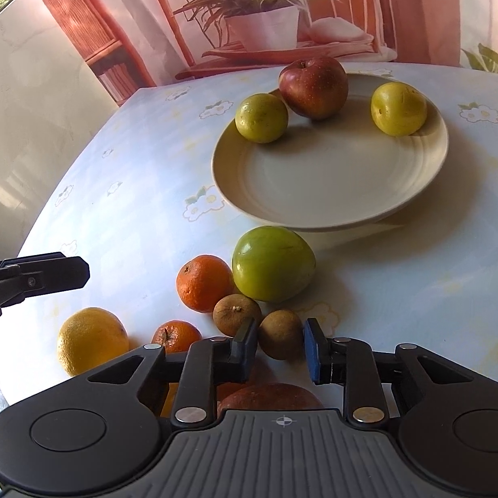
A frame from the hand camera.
Of the yellow fruit at (93, 337) and the plate at (335, 173), the more remote from the camera is the plate.
The width of the green fruit at (273, 262) is 48 mm.
In the depth comparison of the apple at (313, 87) and the small brown fruit at (232, 311), the closer one is the small brown fruit.
The depth at the green fruit at (273, 262) is 164 mm.
